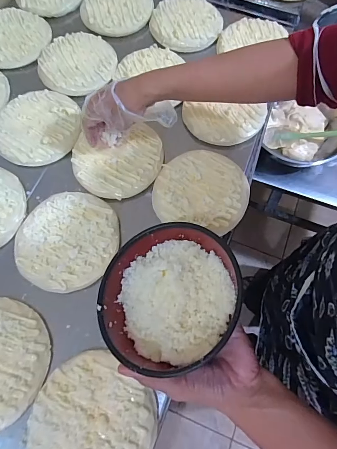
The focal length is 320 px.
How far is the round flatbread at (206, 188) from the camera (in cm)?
50.3
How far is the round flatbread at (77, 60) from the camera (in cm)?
61.9
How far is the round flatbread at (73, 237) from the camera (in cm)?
47.7
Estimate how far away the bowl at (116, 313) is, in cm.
33.2
